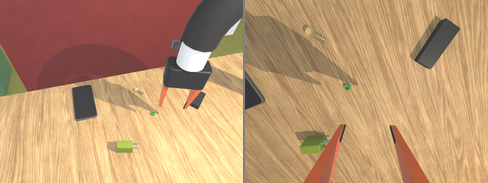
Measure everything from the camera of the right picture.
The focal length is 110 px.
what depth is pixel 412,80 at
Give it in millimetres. 222 millimetres
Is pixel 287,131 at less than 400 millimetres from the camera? Yes
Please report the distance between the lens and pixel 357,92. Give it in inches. 9.2 inches
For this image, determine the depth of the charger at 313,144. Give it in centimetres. 23.7 centimetres
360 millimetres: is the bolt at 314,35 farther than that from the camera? No
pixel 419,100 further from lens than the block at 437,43 Yes
